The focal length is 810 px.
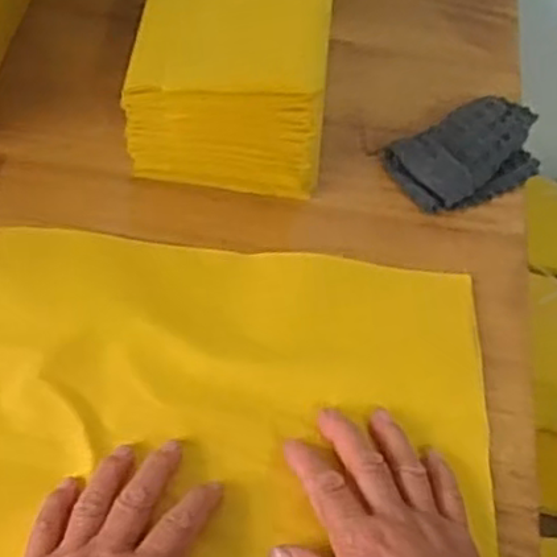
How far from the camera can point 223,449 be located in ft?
1.49

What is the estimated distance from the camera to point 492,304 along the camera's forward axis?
539mm

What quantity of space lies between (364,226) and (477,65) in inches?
8.10

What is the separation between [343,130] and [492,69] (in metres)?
0.15

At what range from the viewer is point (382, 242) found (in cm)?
55.9

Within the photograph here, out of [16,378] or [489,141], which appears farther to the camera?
[489,141]

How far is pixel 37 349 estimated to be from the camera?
0.47 metres

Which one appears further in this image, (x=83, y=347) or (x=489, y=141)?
(x=489, y=141)

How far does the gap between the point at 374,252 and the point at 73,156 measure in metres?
0.22

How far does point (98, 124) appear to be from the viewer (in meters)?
0.60

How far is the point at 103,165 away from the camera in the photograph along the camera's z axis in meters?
0.58

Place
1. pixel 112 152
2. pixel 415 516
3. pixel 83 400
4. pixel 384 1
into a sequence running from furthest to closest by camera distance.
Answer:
pixel 384 1 > pixel 112 152 > pixel 83 400 > pixel 415 516

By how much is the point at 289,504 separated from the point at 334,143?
282 millimetres

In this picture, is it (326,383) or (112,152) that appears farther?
(112,152)

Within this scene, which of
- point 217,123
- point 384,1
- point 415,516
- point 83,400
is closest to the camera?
point 415,516

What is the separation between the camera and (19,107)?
0.59 m

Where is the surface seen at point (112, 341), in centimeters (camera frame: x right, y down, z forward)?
(-9.9, 3.8, 47.7)

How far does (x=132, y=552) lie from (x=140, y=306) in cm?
15.9

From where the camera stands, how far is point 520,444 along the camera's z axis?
0.48 meters

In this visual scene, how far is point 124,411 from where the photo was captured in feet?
1.50

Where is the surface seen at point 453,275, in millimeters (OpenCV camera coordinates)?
(112, -1, 531)

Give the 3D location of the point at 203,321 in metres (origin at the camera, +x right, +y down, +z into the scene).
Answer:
(-0.046, 0.026, 0.490)

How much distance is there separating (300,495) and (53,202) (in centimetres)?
26.6
